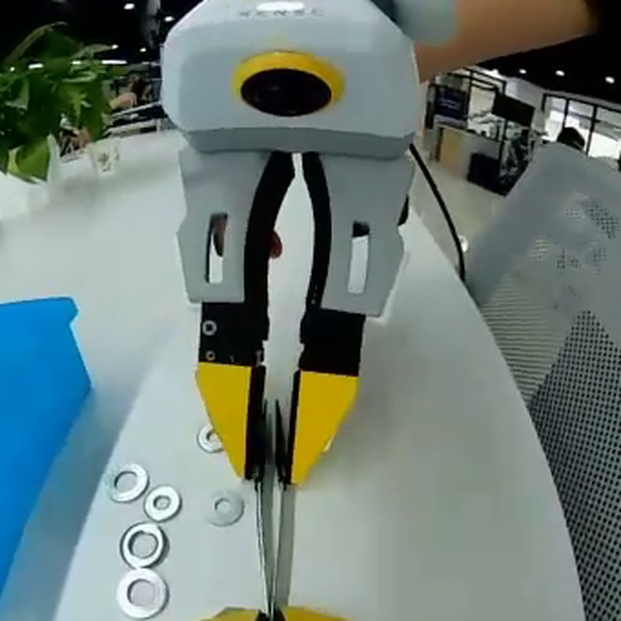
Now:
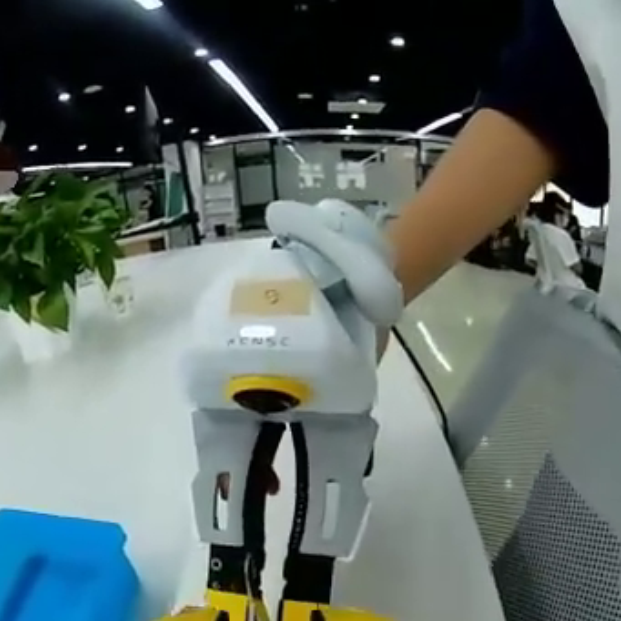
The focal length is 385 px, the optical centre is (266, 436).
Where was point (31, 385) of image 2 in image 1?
[6, 238]
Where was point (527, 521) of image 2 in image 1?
[559, 376]
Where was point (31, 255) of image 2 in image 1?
[15, 101]
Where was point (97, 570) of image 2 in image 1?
[43, 382]
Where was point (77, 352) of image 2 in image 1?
[56, 206]
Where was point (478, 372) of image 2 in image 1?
[500, 221]
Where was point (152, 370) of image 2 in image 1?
[134, 210]
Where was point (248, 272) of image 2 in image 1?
out of view
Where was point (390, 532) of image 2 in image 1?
[408, 351]
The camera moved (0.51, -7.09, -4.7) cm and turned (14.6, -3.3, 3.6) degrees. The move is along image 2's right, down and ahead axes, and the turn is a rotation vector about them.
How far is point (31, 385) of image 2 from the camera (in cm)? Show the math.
Same point in image 1: (6, 238)
Lens distortion: too large to triangulate
Depth ≈ 54.2 cm
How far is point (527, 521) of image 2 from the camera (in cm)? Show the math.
Same point in image 1: (559, 376)
Lens distortion: too large to triangulate
Depth ≈ 24.5 cm
